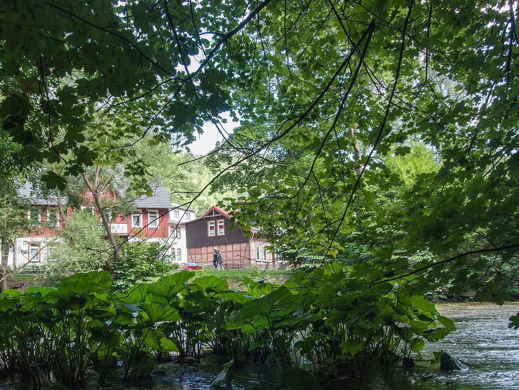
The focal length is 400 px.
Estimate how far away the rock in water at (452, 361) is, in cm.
418.8
